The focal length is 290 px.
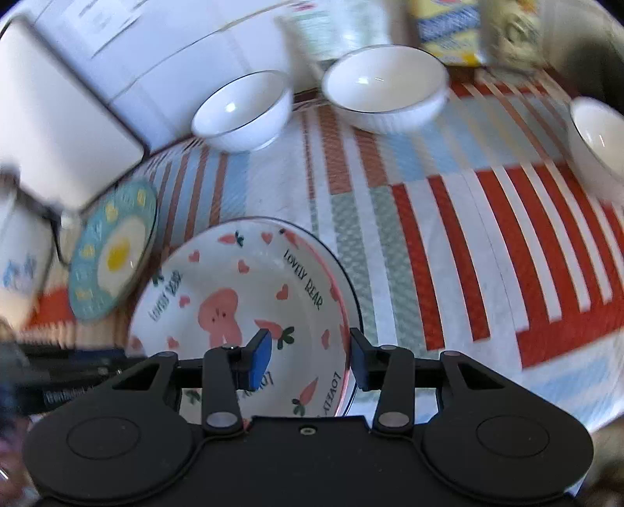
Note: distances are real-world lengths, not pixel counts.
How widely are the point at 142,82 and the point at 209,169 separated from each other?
171 millimetres

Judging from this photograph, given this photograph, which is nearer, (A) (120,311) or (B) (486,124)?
(B) (486,124)

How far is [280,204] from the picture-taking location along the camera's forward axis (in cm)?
25.8

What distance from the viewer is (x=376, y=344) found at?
0.187 metres

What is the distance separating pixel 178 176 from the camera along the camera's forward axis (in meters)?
0.332

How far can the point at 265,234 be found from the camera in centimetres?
18.4

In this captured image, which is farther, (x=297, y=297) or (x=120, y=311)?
(x=120, y=311)

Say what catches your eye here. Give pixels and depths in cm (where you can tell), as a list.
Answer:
- rice cooker (20, 250)
- striped cloth (487, 254): 18.3 cm
- blue egg plate (112, 250): 32.4 cm

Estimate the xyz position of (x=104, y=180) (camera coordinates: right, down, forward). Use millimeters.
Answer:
(-336, -149, 381)

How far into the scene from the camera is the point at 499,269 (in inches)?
6.92

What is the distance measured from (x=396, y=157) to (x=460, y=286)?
5.08 inches

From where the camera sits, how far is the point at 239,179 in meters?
0.289

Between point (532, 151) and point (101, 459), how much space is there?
1.114 feet

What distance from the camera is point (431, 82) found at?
20.6cm

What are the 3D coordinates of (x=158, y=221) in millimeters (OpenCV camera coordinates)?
(-175, -57, 310)

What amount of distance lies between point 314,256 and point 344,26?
265 millimetres

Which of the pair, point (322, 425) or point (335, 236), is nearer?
point (322, 425)

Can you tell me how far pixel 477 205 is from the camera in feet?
0.652
